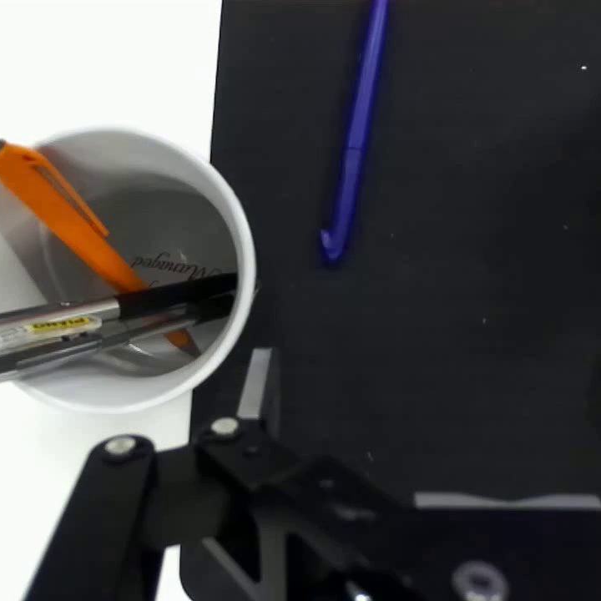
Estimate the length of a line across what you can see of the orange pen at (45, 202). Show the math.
True size ≈ 1.4 cm
Opposite edges: (34, 214), (66, 181)
Size in the image = √((66 − 34)² + (214 − 181)²) = 46 px
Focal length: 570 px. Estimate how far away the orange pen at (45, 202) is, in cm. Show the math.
Distance from the camera = focal length × true size / size in the image = 570 × 1.4 / 46 = 17.3 cm
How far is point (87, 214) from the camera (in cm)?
18.4
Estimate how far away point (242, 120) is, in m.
0.272
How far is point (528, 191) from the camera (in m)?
0.278
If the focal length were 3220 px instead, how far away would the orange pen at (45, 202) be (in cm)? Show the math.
Distance from the camera = focal length × true size / size in the image = 3220 × 1.4 / 46 = 98.0 cm
